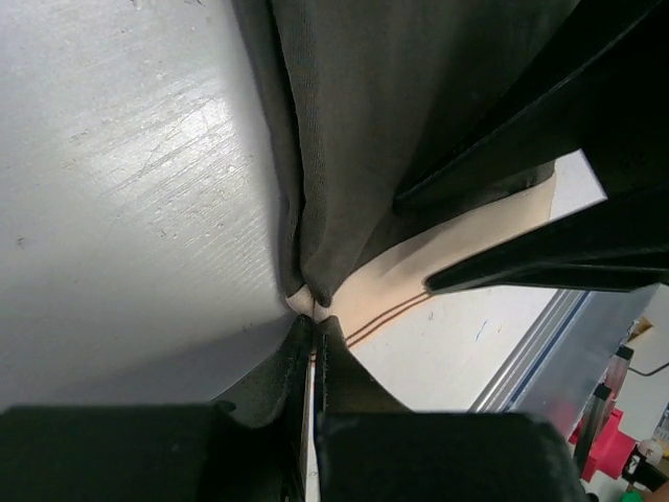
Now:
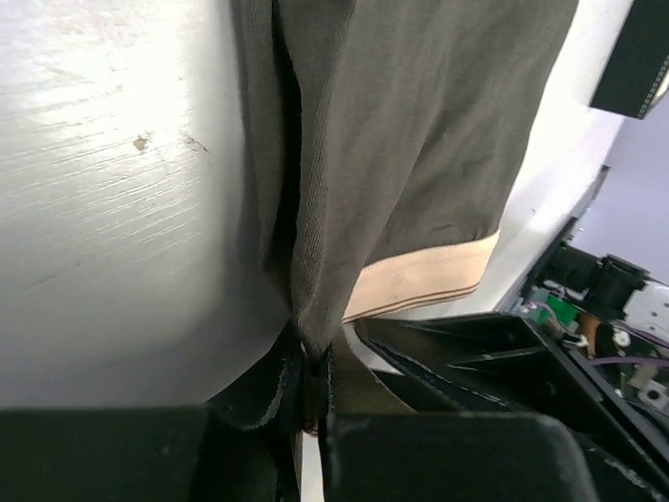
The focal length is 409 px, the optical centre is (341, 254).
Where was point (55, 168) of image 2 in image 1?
[56, 18]
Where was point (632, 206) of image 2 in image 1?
out of view
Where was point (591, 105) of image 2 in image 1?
out of view
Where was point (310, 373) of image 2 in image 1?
on the gripper
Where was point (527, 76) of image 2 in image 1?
out of view
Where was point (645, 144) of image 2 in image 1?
out of view
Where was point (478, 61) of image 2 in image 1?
out of view
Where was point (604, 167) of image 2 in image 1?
out of view
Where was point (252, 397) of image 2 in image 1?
on the gripper
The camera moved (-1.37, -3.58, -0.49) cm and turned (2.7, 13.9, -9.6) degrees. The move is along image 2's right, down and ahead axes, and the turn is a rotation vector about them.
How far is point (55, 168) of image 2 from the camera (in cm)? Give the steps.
Same point in image 1: (56, 18)
Lens distortion: small
With the camera's turn undone = (56, 18) rotated by (-2.7, -13.9, 9.6) degrees = (-55, -66)
Parallax in y = -66 - 168 = -234 px
Pixels from centre = -66 - 254 = -320 px
Depth = (focal length * move down - pixels from centre * move ahead) / parallax = (409 * (-3.58) - (-320) * (-0.49)) / (-234) = (-1464.22 - 156.8) / (-234) = -1621.02 / (-234) = 6.9 cm
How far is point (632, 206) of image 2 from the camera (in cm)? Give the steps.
Same point in image 1: out of view, so can't triangulate
Estimated depth ~ 80.6 cm
